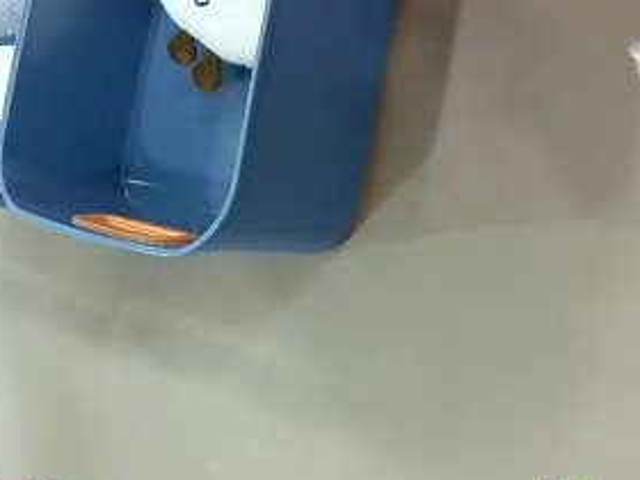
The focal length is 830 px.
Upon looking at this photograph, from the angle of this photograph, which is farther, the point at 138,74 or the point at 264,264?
the point at 138,74

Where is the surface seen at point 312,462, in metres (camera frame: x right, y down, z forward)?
(-0.004, 0.112, 0.408)

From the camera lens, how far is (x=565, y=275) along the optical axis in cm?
33.4

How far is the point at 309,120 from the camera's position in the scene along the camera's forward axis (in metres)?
0.352

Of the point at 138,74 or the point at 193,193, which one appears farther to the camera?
the point at 138,74

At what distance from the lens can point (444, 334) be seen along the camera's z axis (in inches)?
14.50

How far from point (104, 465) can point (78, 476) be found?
0.032 m

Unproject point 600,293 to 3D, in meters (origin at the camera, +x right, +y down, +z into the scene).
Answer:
(0.114, 0.021, 0.324)

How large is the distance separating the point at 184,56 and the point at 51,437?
0.289 metres

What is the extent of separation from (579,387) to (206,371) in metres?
0.219

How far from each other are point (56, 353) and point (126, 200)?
139mm

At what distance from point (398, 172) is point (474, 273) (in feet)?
0.209

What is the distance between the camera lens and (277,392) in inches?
16.81

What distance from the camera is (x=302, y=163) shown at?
0.354 m

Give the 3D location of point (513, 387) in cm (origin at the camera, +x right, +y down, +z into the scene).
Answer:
(8.3, 6.2, 34.4)

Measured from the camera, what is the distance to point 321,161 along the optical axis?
1.194 ft

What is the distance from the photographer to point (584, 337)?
32.6 cm

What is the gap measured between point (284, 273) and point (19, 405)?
0.918ft

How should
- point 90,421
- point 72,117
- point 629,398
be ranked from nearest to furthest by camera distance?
point 629,398
point 72,117
point 90,421

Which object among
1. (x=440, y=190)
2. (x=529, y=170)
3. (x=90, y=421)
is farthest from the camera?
(x=90, y=421)

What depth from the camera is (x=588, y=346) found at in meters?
0.324

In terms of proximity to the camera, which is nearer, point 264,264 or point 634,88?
point 634,88

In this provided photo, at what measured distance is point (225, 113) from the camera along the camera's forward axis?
45.7 centimetres
